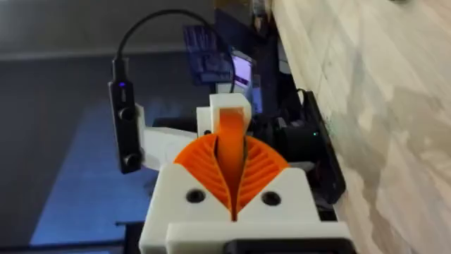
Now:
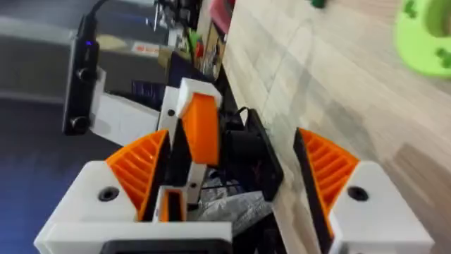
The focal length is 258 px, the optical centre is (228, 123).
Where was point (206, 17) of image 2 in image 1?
out of view
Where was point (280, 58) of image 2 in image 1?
[339, 44]
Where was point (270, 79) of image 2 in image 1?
[328, 64]
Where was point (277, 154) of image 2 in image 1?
[336, 155]
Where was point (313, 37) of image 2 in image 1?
[383, 39]
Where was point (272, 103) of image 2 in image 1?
[330, 95]
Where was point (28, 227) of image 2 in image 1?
hidden
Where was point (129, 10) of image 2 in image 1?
out of view
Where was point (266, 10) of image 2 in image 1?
out of view
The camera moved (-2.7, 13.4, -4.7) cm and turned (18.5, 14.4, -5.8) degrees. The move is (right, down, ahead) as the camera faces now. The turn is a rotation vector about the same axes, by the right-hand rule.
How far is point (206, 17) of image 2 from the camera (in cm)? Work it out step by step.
In image 1: out of view, so can't triangulate
Depth ≈ 158.2 cm
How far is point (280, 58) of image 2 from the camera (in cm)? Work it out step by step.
In image 1: (339, 44)
Lens distortion: small
With the camera's turn undone = (339, 44) rotated by (-18.5, -14.4, 5.8) degrees = (268, 140)
Shift in y = 140 - 58 = 82 px
Pixels from centre = 140 - 123 = 17 px
Depth = (focal length · move down - pixels from centre · move ahead) / shift = (258 · 13.4 - 17 · (-4.7)) / 82 = (3457.2 - (-79.9)) / 82 = 3537.1 / 82 = 43.1 cm
